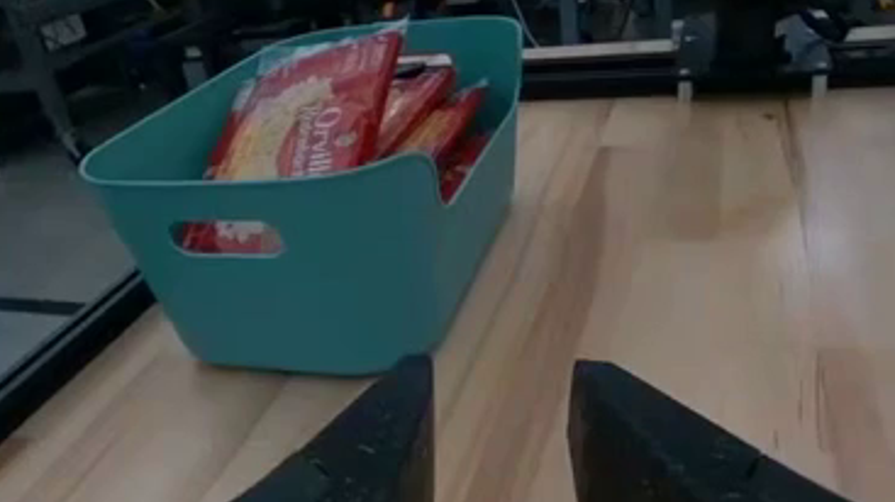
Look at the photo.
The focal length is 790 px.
What side-to-side motion aligns the claw with the red popcorn bag @ (418, 93) (centimetres)? Round it.
3 centimeters left

After a 10 centimeters push forward along its pointing axis, is the end effector still shy of the basket @ (330, 305)?
Yes

Operator check: the basket @ (330, 305) left or right of TCP?
Left

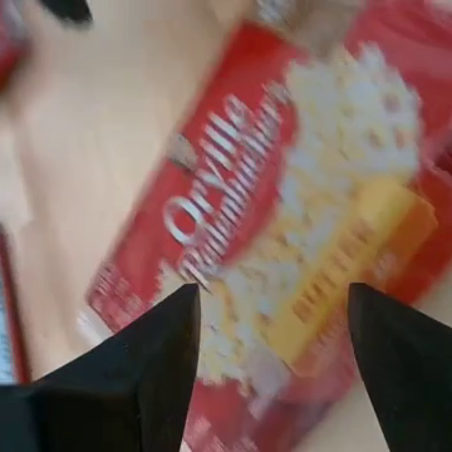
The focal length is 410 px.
What side-to-side motion aligns the claw with the red popcorn bag @ (382, 108) (centimetres)? Round it.
3 centimeters right

After a 1 centimeter push forward along its pointing axis, is the end effector still shy of the red popcorn bag @ (382, 108)?
Yes

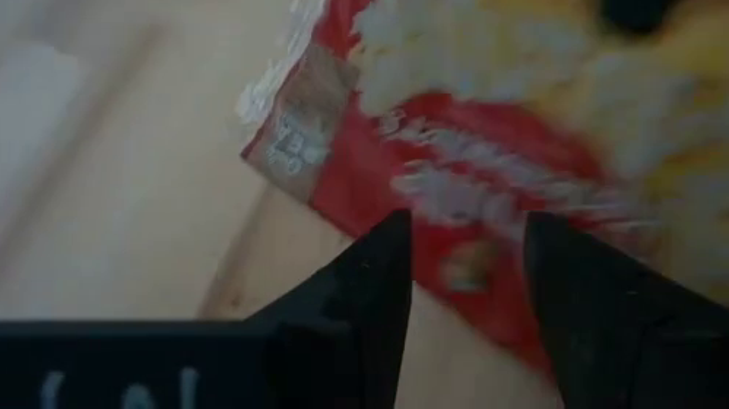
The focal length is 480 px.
After a 5 centimeters push forward along its pointing axis, is the end effector still shy of the popcorn bag @ (465, 108)?
No

